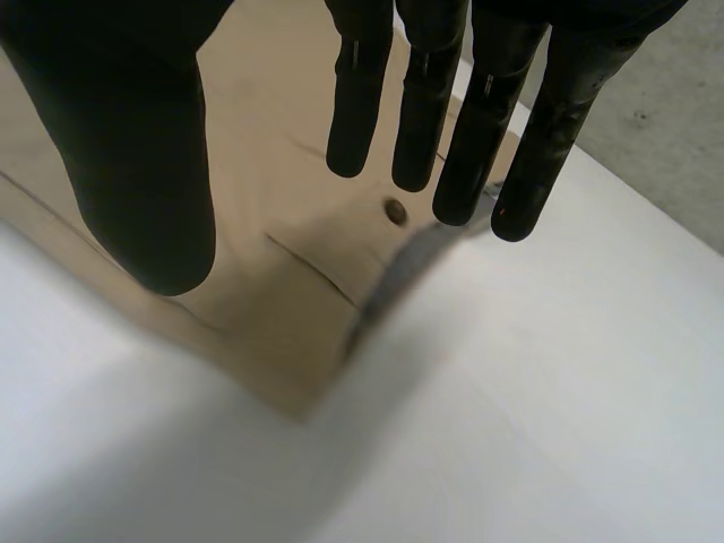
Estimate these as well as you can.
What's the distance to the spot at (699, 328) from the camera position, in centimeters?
38.6 cm.
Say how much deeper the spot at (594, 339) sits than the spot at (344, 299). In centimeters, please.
7.0 cm.
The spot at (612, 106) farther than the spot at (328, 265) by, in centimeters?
37.4 cm.
